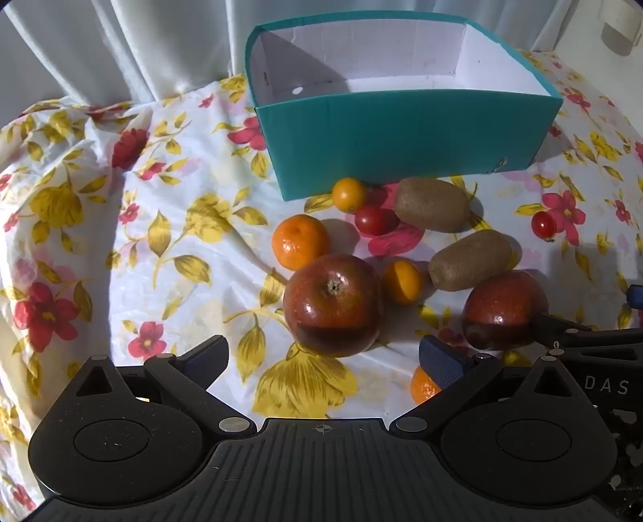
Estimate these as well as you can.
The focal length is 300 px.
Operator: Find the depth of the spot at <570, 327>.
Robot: 11.1 cm
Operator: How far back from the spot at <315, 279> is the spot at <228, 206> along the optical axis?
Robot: 9.8 cm
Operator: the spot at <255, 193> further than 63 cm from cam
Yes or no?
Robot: no
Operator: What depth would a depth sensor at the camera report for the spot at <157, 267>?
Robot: 26.1 cm
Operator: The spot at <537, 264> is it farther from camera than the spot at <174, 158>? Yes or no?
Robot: no
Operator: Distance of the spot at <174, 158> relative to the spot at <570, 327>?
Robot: 40.9 cm
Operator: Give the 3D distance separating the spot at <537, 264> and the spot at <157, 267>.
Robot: 36.3 cm
